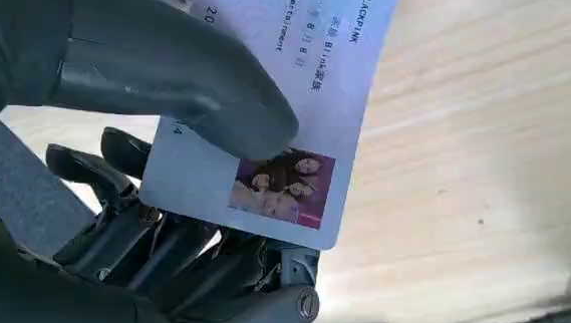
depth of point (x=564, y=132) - 8.4 inches.
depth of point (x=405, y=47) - 7.0 inches.
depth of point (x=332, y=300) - 12.6 inches.
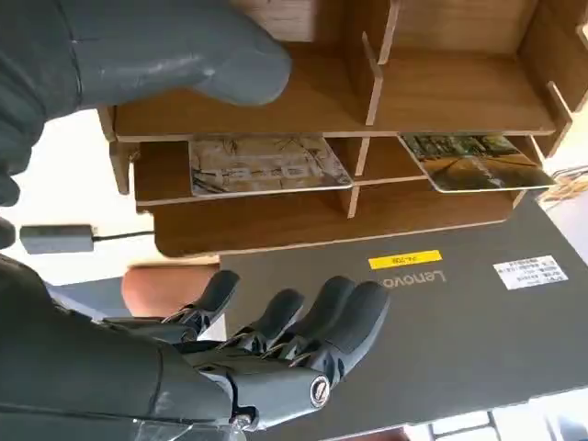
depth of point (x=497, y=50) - 8.3 inches.
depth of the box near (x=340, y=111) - 6.7 inches.
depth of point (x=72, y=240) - 17.5 inches.
